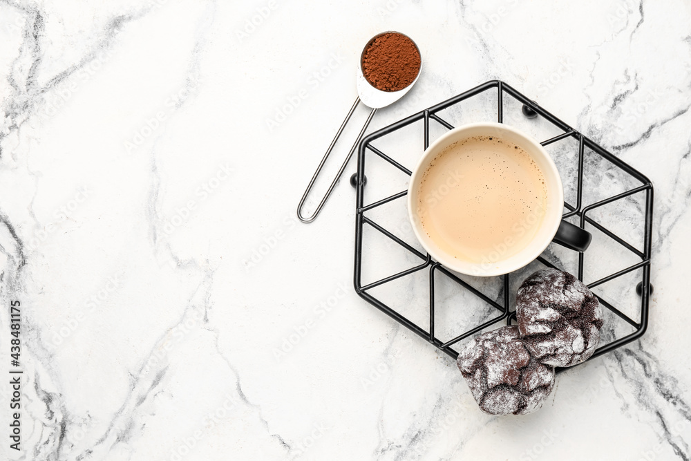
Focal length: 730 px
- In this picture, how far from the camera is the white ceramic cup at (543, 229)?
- 44.0 cm
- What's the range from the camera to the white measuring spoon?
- 48.8 cm
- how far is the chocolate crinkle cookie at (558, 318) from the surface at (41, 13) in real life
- 40.0 cm
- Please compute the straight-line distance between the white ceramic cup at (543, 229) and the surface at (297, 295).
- 17.1 cm
